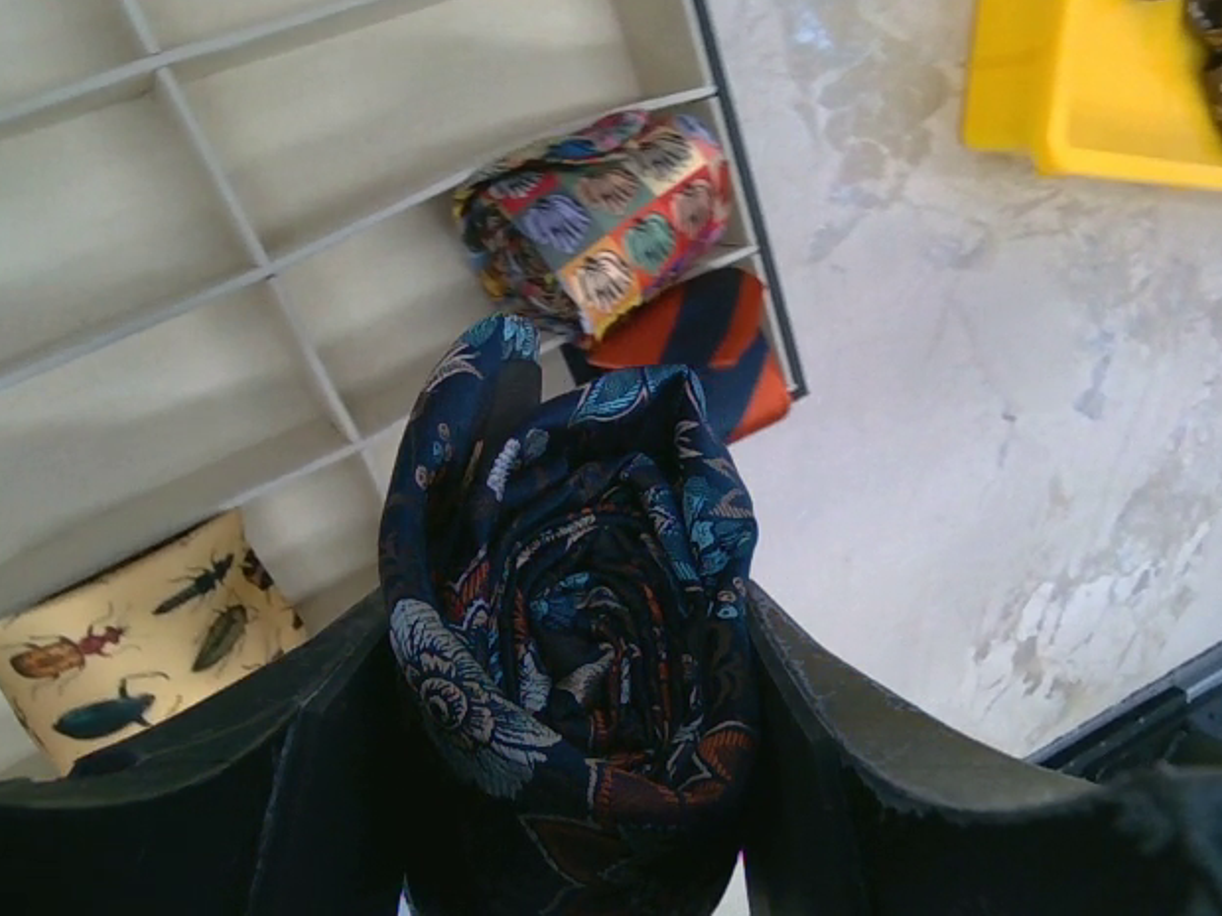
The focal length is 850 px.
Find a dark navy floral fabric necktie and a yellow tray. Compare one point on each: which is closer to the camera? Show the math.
Dark navy floral fabric necktie: pixel (568, 530), depth ≈ 12.3 cm
Yellow tray: pixel (1051, 38), depth ≈ 36.2 cm
Comparison: 12.3 < 36.2
Closer: dark navy floral fabric necktie
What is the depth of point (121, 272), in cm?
26.2
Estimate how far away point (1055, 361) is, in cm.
50.3
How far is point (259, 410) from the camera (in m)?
0.291
